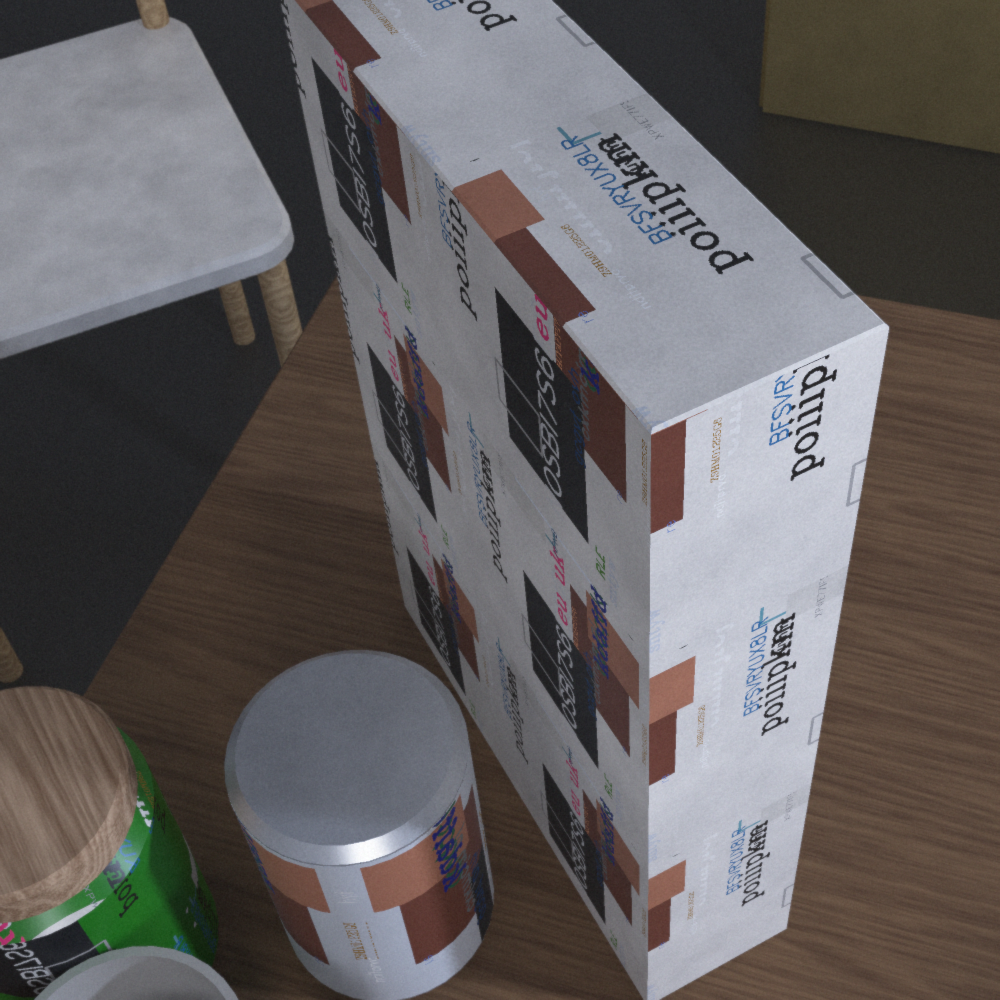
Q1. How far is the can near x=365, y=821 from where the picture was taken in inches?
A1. 17.3 in

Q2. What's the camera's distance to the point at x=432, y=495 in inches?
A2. 19.3 in

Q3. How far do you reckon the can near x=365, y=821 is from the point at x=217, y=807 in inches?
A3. 5.9 in

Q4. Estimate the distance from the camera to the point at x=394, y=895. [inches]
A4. 18.0 in

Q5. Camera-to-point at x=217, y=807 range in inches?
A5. 22.5 in

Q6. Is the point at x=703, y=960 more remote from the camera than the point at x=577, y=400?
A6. yes

